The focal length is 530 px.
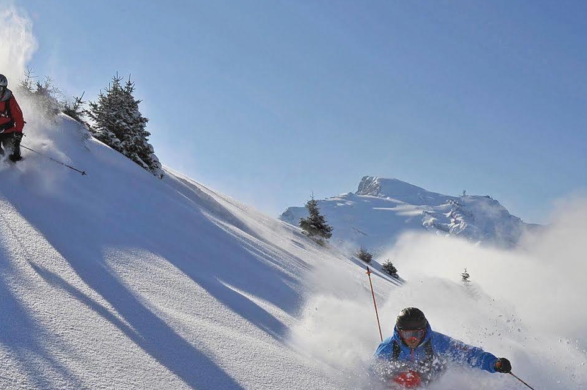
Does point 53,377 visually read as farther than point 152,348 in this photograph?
No

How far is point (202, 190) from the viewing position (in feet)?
67.2

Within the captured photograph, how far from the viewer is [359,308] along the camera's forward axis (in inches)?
360

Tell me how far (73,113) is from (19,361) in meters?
16.2

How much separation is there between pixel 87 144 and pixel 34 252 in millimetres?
8947

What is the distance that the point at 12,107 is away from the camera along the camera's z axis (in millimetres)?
9311

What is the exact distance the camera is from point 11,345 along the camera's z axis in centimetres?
340

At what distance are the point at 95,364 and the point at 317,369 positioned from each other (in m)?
1.98

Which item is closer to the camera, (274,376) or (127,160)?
(274,376)

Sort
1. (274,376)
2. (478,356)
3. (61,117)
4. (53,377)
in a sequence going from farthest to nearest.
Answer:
(61,117)
(478,356)
(274,376)
(53,377)

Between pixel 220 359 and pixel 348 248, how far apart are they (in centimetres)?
2185

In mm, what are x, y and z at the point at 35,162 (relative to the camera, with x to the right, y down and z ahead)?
(-4211, -479, 9885)

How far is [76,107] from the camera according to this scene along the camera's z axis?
19229 millimetres

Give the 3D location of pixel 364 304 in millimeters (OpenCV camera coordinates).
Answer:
(1441, 2199, 10292)

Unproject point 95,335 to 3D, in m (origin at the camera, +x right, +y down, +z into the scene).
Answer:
(-1.39, 1.03, 4.05)

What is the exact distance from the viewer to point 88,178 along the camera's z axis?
11022 mm

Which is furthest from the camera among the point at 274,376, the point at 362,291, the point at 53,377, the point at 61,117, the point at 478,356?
the point at 61,117

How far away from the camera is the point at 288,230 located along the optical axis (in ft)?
73.1

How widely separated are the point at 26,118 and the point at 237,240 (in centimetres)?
540

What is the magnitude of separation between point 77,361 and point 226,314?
2.56 meters

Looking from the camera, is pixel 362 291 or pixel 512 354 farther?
pixel 362 291

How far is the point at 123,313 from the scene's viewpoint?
4.82 meters

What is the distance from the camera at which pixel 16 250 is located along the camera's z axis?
566 cm
